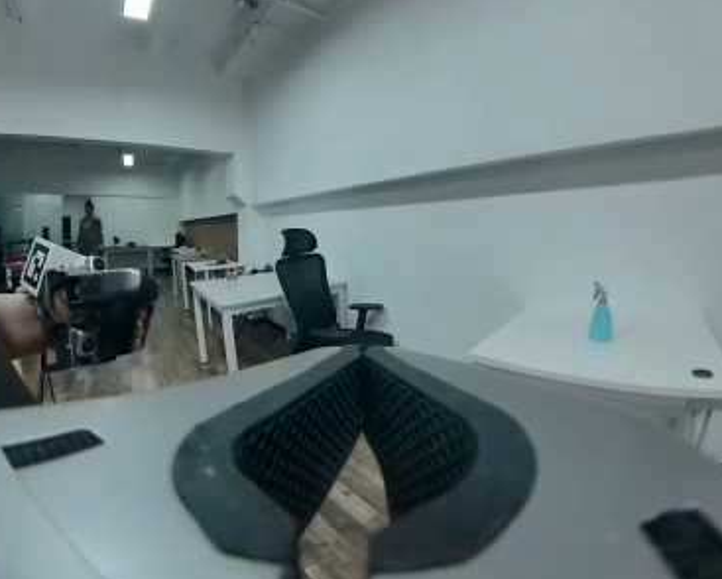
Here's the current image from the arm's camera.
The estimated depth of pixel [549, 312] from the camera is 1.3 meters.
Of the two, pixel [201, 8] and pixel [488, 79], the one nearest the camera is pixel [488, 79].
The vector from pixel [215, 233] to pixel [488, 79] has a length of 5.1 meters.
